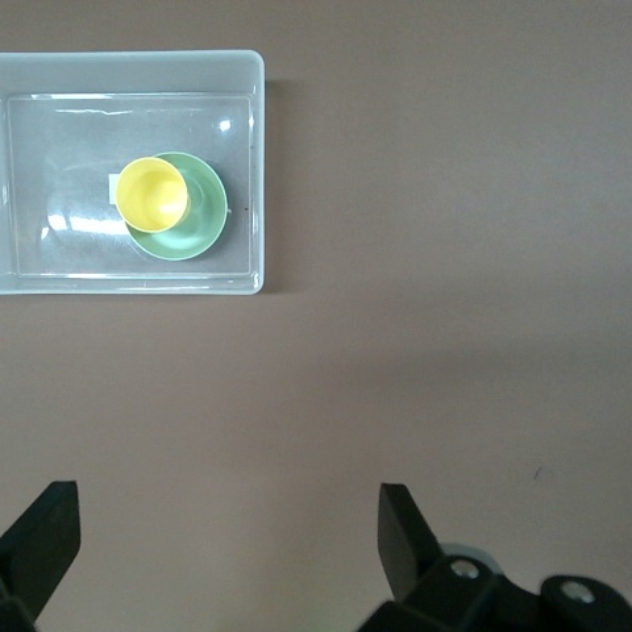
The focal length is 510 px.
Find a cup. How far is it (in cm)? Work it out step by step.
Pixel: (153, 194)
Edge pixels: (152, 157), (152, 232)
Size in pixels = 232 - 157 = 75 px
True size ~ 7.7 cm
Distance = focal length * true size / size in pixels = 510 * 7.7 / 75 = 52.4 cm
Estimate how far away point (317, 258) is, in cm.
62.1
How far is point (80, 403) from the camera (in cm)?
64.7
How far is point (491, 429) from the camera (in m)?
0.650
